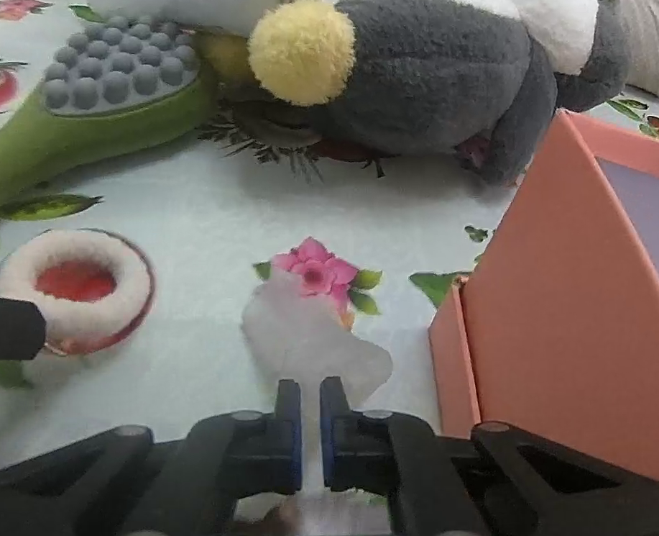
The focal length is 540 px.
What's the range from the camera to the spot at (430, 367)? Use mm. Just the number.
231
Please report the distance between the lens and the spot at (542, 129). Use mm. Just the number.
316
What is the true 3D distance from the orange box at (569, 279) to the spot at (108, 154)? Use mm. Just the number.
227
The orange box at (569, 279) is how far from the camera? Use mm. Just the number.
145
